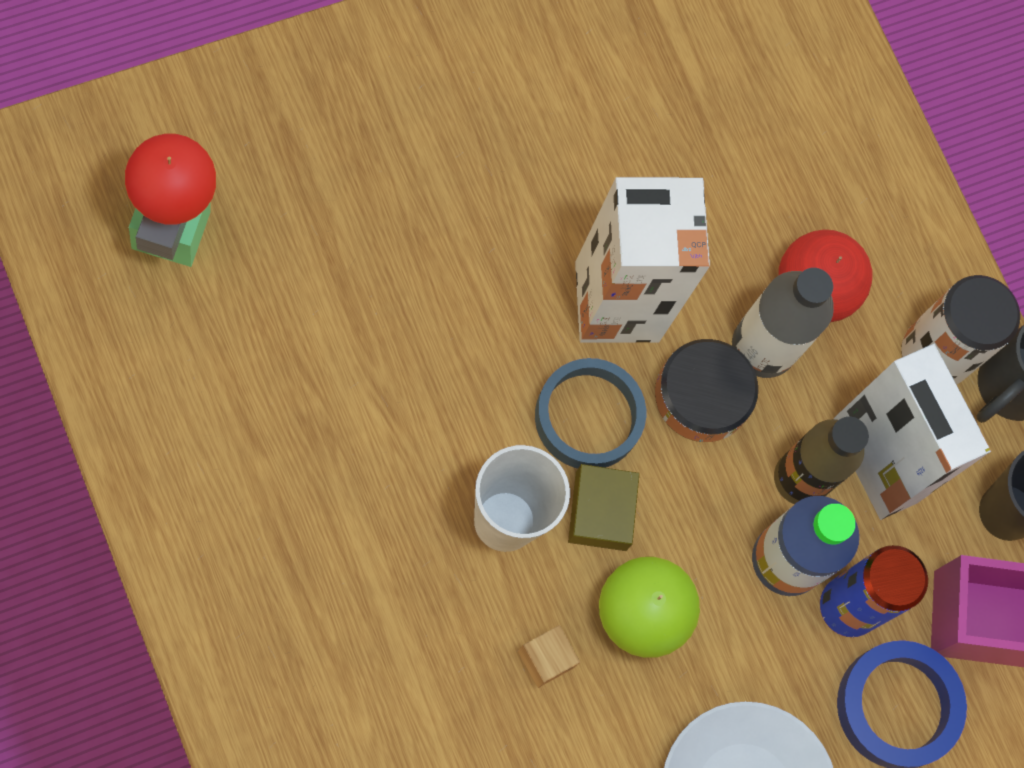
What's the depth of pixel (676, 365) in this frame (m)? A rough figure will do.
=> approx. 1.8 metres
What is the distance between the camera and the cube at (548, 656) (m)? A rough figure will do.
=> approx. 1.7 metres
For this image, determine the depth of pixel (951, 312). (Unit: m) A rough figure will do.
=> approx. 1.7 metres
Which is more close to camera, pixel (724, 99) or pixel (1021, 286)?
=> pixel (724, 99)
